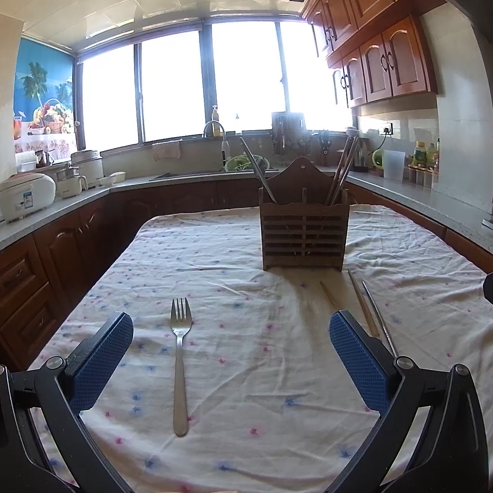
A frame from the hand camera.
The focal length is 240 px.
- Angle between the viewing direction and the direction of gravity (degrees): 66 degrees
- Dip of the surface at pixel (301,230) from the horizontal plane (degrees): 86 degrees
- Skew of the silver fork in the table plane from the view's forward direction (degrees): 8 degrees
